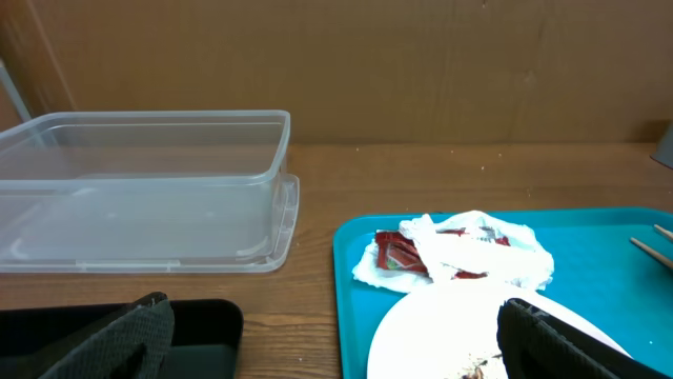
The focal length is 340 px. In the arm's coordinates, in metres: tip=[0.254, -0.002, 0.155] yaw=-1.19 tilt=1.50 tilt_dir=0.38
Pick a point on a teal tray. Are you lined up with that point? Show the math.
Teal tray: at (613, 284)
Spot straight below the gripper: below the picture
Error right in the picture ~ 0.264 m
Error up in the picture ~ 0.168 m
Picture right, in the arm's axes = (cos(yaw), sin(yaw)) = (cos(-1.19), sin(-1.19)) = (0.372, -0.928)
Picture up, in the arm's axes = (-sin(yaw), cos(yaw)) = (0.928, 0.372)
Move = error right * picture right + error up * picture up = 0.264 * (0.372, -0.928) + 0.168 * (0.928, 0.372) = (0.254, -0.182) m
Target = tip + move = (0.254, -0.002) + (0.254, -0.182) = (0.508, -0.184) m
Distance to move = sqrt(0.254**2 + (-0.182)**2) = 0.312 m
Lined up (within 0.02 m)? 0.312 >= 0.02, so no
